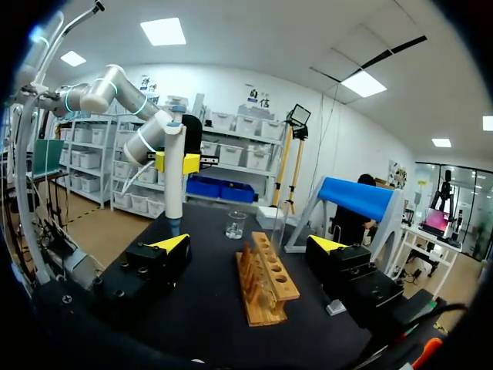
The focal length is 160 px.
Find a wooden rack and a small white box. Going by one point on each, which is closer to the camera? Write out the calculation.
Wooden rack: pixel (263, 270), depth: about 27.8 cm
Small white box: pixel (229, 156), depth: about 197.5 cm
Comparison: 27.8 < 197.5
Answer: wooden rack
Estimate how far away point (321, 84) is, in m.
2.26
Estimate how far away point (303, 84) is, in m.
2.45
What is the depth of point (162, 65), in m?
2.08
